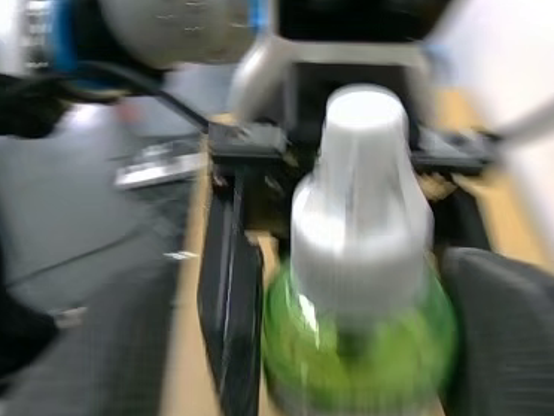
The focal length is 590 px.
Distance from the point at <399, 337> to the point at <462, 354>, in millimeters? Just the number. 12
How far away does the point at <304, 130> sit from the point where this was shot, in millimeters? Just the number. 158
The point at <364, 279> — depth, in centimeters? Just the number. 9.5
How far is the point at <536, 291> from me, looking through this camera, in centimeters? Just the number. 7.8
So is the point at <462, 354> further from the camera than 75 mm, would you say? yes
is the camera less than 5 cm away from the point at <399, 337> no
